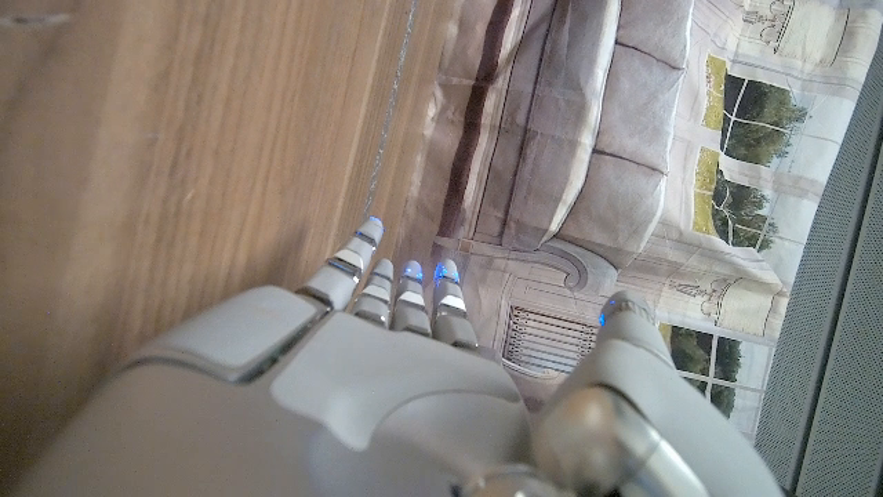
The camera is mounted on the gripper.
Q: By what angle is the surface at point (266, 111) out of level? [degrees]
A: 0 degrees
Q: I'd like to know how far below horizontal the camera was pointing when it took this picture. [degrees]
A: 1 degree
